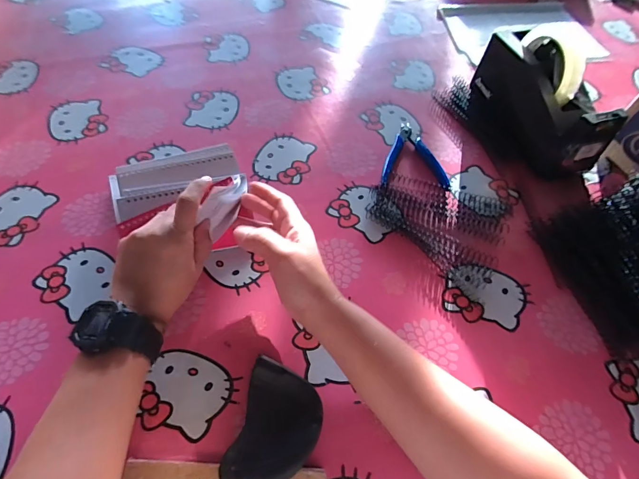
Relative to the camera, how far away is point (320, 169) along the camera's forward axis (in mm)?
487

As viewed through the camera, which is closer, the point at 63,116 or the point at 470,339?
the point at 470,339

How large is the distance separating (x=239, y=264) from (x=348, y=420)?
0.19m

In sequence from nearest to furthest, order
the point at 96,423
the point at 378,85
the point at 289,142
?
the point at 96,423, the point at 289,142, the point at 378,85

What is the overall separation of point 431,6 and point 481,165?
416 millimetres

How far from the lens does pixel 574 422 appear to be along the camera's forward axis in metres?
0.34

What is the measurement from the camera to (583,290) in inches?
15.78

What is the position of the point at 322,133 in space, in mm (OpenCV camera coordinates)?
(3, -147, 520)

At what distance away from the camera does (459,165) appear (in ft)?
1.66

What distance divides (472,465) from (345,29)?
2.223ft

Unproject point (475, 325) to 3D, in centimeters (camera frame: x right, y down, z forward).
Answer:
(16.1, 8.9, 38.3)

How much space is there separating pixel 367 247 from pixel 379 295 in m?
0.06

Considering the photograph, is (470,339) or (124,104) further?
(124,104)

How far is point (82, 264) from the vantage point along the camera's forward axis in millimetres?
387

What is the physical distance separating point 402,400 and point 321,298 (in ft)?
0.33

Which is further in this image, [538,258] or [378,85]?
[378,85]

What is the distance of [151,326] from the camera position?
0.995ft

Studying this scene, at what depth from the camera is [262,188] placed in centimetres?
36.5

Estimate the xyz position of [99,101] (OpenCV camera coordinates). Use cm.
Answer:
(-31.1, -19.4, 52.6)

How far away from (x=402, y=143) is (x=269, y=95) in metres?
0.21

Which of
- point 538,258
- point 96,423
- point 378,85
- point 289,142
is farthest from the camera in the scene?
point 378,85

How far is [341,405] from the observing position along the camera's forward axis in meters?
0.33

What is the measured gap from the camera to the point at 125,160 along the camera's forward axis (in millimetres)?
472
